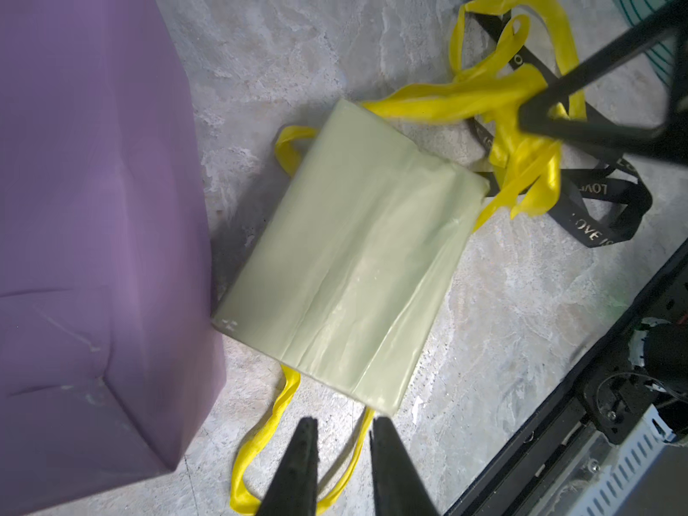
Query: Is the separation between the spot at pixel (95,78) and the camera under 20 cm?
Result: yes
Query: Could you estimate how far the spot at pixel (333,73) is from the camera (centimeters)? Tell me briefly.
Result: Its depth is about 28.0 cm.
Query: what is distance of the spot at pixel (615,425) to the camera
Use centimeters. Tell me briefly.
Result: The camera is 28.9 cm from the spot at pixel (615,425).
